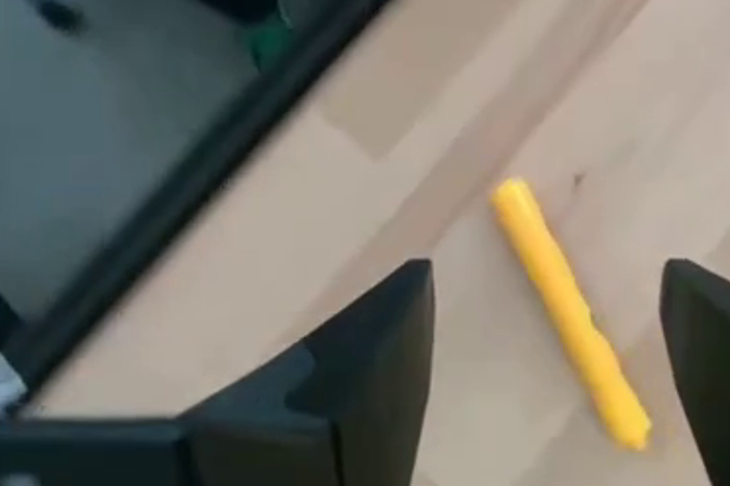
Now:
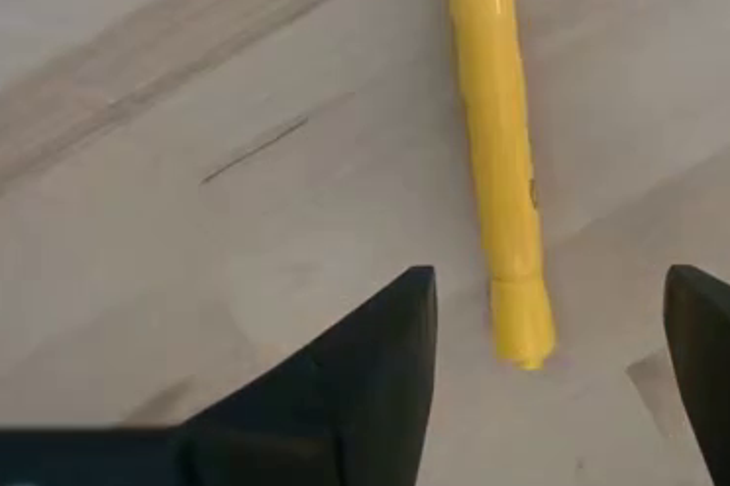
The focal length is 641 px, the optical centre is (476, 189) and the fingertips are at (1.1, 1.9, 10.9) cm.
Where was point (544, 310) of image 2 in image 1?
[632, 400]
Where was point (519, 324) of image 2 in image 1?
[617, 413]
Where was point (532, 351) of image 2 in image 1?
[635, 432]
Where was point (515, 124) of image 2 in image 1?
[566, 283]
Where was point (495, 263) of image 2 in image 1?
[587, 377]
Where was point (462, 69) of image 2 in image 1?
[522, 259]
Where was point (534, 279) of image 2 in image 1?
[618, 380]
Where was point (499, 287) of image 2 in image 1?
[596, 393]
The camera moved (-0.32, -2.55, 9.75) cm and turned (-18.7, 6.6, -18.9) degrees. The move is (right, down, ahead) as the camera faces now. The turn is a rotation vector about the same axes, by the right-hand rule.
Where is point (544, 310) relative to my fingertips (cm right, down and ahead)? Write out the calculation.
In image 1: (632, 400)
Lens distortion: small
Corrected for the turn = (632, 400) rotated by (18.7, -6.6, 18.9) degrees = (512, 209)
Parallax in y = 209 - 310 = -101 px
Pixels from centre = 209 - 189 = 20 px
Depth = (focal length * move down - pixels from centre * move ahead) / parallax = (641 * (-2.55) - 20 * 9.75) / (-101) = (-1634.55 - 195) / (-101) = -1829.55 / (-101) = 18.1 cm
Right of the camera = (x - centre x) * depth / focal length = (544 - 476) * 18.1 / 641 = 1.9 cm
Down from the camera = (y - centre y) * depth / focal length = (310 - 189) * 18.1 / 641 = 3.4 cm
From the fingertips = (right, down, depth) - fingertips = (1.9, 3.4, 18.1) - (1.1, 1.9, 10.9) = (0.8, 1.5, 7.2) cm
Between the fingers? no
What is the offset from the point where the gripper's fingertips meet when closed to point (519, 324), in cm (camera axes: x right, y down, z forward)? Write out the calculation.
In image 1: (617, 413)
Lens distortion: small
Corrected for the turn = (617, 413) rotated by (18.7, -6.6, 18.9) degrees = (495, 216)
Parallax in y = 216 - 324 = -108 px
Pixels from centre = 216 - 189 = 27 px
Depth = (focal length * move down - pixels from centre * move ahead) / parallax = (641 * (-2.55) - 27 * 9.75) / (-108) = (-1634.55 - 263.25) / (-108) = -1897.8 / (-108) = 17.6 cm
Right of the camera = (x - centre x) * depth / focal length = (519 - 476) * 17.6 / 641 = 1.2 cm
Down from the camera = (y - centre y) * depth / focal length = (324 - 189) * 17.6 / 641 = 3.7 cm
From the fingertips = (right, down, depth) - fingertips = (1.2, 3.7, 17.6) - (1.1, 1.9, 10.9) = (0.1, 1.8, 6.7) cm
Between the fingers? no
